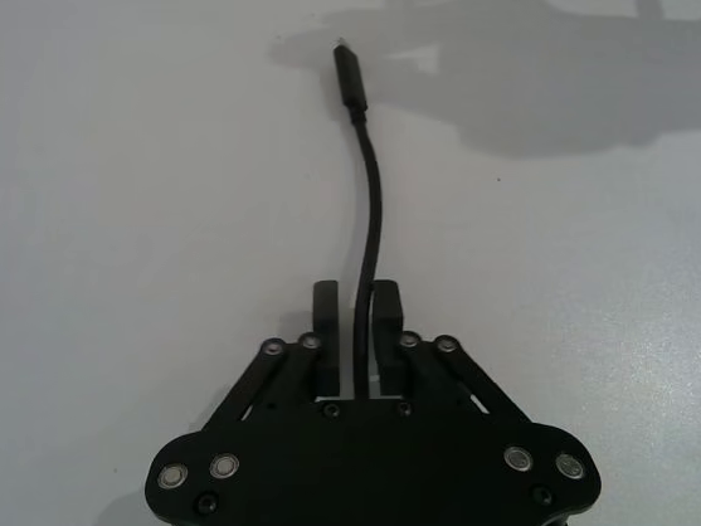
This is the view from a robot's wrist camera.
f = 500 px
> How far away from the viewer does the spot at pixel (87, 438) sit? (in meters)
0.188 meters
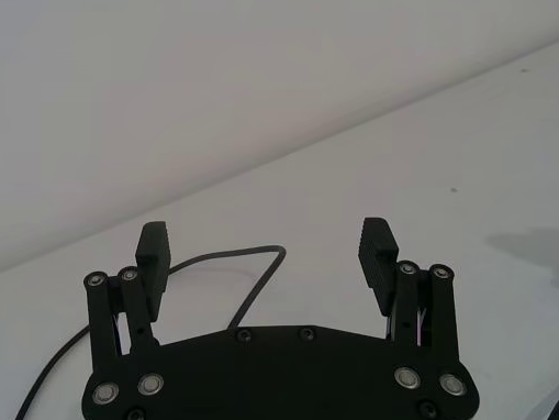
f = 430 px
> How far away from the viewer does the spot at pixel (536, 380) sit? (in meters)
0.292 meters
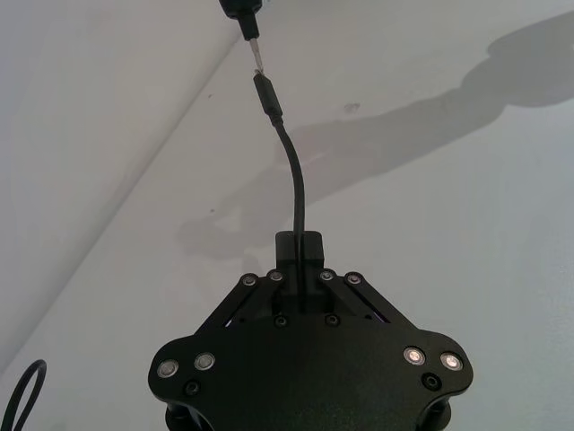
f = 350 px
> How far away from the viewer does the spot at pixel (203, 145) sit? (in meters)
0.553 meters
